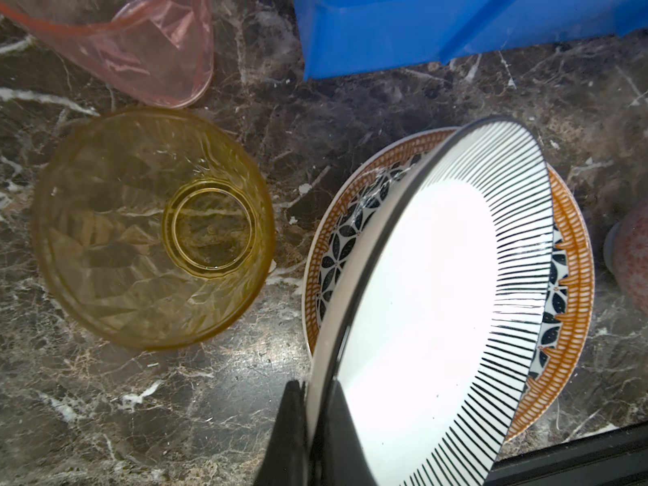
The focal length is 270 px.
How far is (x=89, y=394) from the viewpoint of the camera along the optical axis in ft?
0.581

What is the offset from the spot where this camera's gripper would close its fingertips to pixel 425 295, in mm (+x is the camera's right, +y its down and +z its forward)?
(61, -24, 59)

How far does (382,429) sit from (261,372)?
93 millimetres

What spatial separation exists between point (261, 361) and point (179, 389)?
2.36 inches

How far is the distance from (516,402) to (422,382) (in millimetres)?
75

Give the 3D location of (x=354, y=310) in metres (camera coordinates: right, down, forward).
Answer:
(0.008, 0.017, 0.074)

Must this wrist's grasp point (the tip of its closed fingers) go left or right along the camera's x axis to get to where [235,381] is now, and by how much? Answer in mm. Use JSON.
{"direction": "left", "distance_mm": 59}

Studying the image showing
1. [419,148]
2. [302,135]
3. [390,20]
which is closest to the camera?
[390,20]

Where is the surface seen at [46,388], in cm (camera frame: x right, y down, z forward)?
(-18.5, 9.1, 17.2)

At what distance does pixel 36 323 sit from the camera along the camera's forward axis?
0.169 m

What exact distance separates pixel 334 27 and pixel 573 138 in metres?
0.226

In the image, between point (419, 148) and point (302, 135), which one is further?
point (302, 135)

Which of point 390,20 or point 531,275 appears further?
point 531,275

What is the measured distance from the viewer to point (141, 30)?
97mm

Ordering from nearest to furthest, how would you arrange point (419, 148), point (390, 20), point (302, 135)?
point (390, 20) < point (419, 148) < point (302, 135)

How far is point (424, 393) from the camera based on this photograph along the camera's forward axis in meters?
0.169

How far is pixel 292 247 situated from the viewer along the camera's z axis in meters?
0.196

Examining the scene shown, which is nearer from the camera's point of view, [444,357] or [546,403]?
[444,357]

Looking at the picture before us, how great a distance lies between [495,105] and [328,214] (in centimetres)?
16.6

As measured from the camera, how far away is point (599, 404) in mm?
255

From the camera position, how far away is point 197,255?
18.2 centimetres

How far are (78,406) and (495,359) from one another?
0.939 ft

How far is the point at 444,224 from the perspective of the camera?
0.148 metres

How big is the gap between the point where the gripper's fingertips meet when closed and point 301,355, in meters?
0.112

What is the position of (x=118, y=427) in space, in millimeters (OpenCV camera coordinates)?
(-143, 119, 182)

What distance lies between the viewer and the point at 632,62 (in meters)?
0.240

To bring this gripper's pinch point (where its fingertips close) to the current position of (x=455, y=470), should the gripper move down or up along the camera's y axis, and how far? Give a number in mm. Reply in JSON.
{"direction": "down", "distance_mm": 80}
